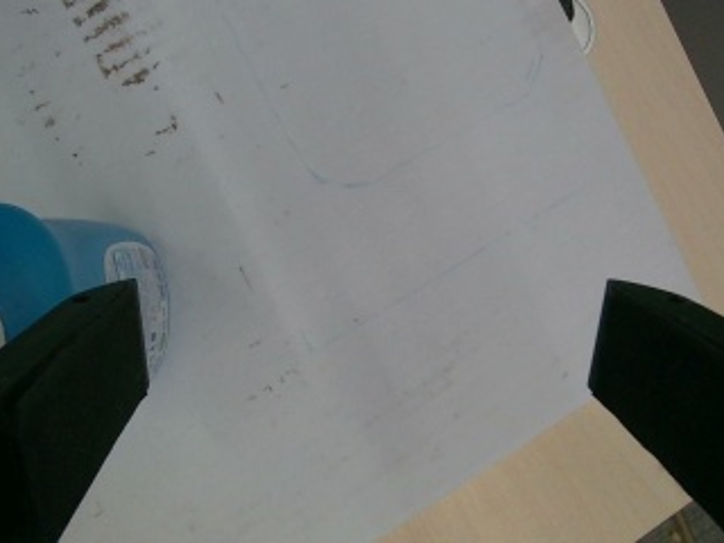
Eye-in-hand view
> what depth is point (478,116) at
32.1 centimeters
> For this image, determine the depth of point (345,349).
30.0 centimeters
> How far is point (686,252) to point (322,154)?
27.0 centimeters
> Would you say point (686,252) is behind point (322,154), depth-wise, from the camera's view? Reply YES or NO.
YES
